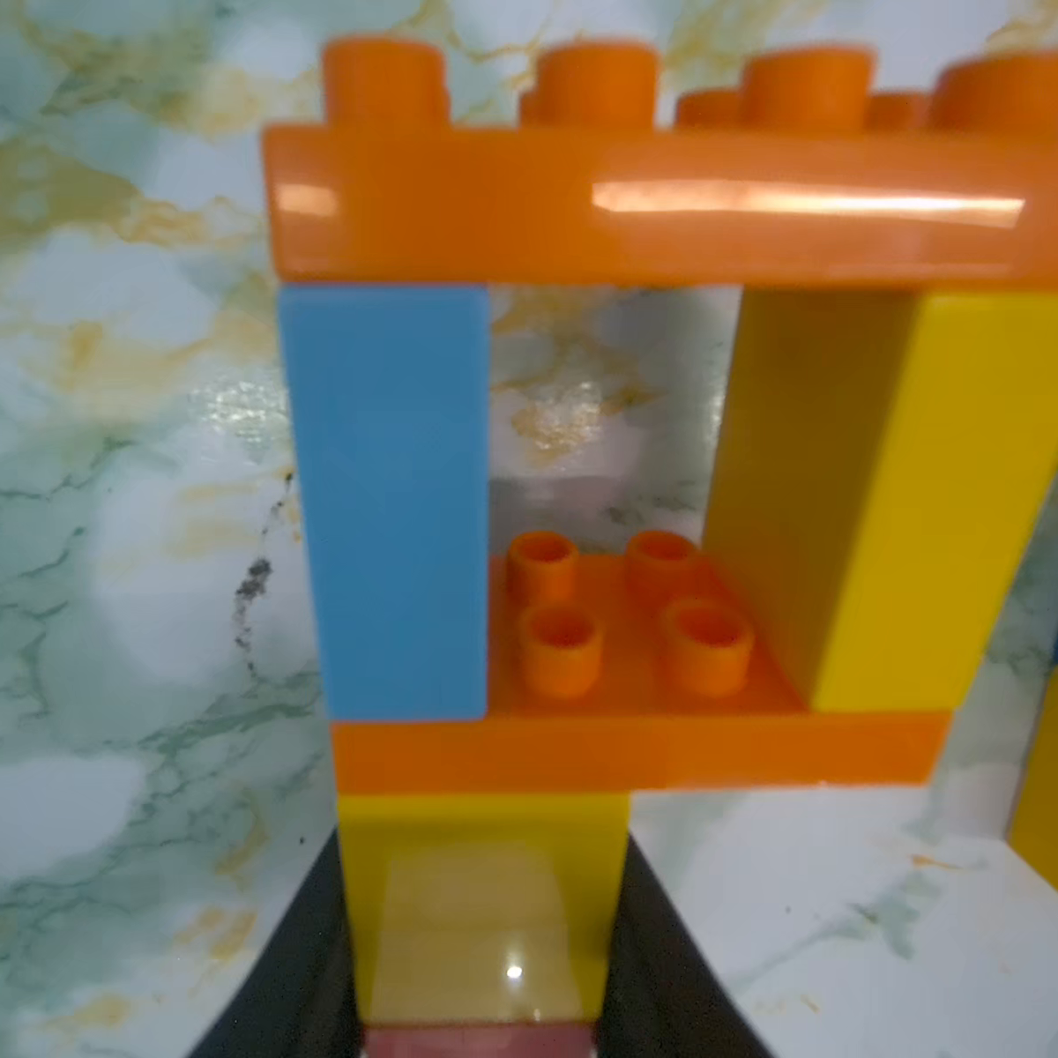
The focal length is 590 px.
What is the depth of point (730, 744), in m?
0.061
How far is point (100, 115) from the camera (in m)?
0.087
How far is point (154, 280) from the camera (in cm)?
9.2
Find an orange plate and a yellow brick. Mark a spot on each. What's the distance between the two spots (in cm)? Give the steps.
Orange plate: at (637, 736), depth ≈ 6.0 cm
Yellow brick: at (902, 406), depth ≈ 5.3 cm
Gap across the image ≈ 3.7 cm
Depth gap = 6.0 - 5.3 = 0.7 cm
Total distance = √(gap across the image² + depth gap²) = √(3.7² + 0.7²) = 3.8 cm
